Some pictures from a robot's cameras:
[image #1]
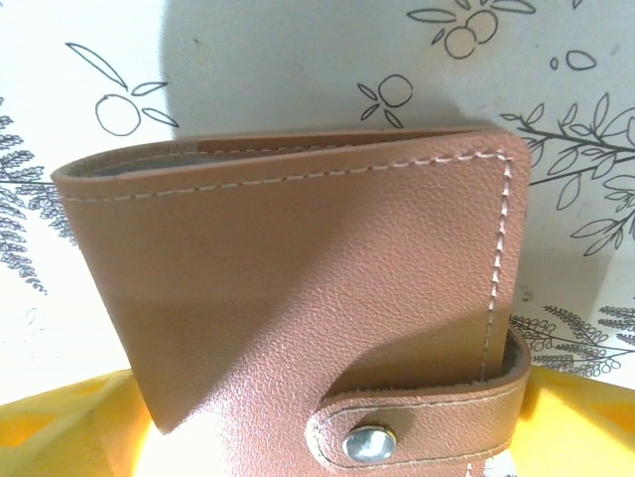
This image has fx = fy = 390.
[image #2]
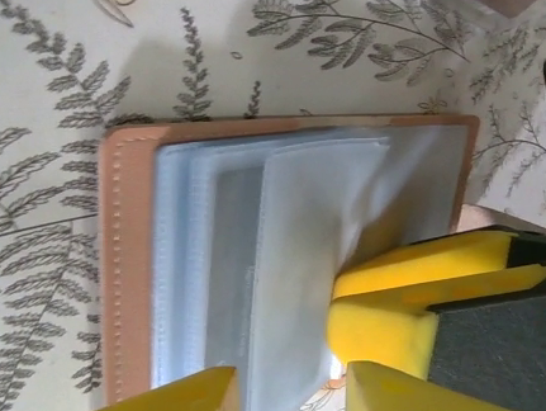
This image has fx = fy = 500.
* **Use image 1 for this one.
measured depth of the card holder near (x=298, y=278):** 6.1 centimeters
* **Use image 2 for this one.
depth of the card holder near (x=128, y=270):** 12.3 centimeters
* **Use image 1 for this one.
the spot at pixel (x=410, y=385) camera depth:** 7.0 centimeters
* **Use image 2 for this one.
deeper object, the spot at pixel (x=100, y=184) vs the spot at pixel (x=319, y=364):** the spot at pixel (x=319, y=364)
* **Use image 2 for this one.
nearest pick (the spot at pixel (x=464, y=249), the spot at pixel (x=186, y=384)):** the spot at pixel (x=186, y=384)
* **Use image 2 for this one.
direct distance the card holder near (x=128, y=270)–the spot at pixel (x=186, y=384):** 4.8 centimeters
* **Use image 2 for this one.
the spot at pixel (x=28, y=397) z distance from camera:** 12.1 centimeters
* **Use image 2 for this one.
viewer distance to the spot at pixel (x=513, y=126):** 24.1 centimeters
